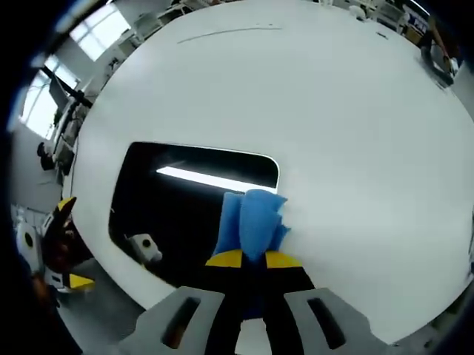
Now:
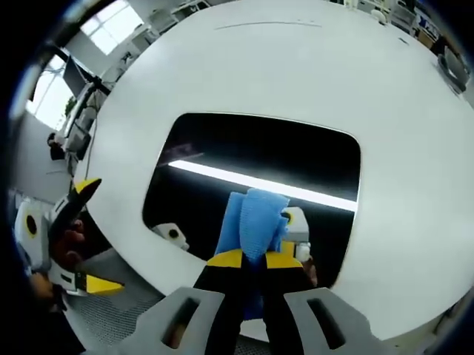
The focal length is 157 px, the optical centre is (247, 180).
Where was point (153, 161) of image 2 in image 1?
[115, 184]
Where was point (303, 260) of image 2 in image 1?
hidden
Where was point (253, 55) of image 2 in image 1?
[200, 73]
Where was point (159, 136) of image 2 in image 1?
[119, 161]
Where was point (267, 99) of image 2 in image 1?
[197, 125]
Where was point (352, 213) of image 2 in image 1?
hidden
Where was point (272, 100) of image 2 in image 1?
[201, 126]
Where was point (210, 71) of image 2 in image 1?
[162, 94]
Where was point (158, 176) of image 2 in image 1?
[117, 198]
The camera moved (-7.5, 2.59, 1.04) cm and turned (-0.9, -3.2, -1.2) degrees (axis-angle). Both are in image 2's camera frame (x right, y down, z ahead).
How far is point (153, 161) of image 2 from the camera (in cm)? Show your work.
Match in image 1: (115, 184)
Lens distortion: too large to triangulate
Estimated depth ≈ 19.1 cm
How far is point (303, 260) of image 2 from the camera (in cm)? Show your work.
Match in image 1: hidden, so can't triangulate
Estimated depth ≈ 11.5 cm
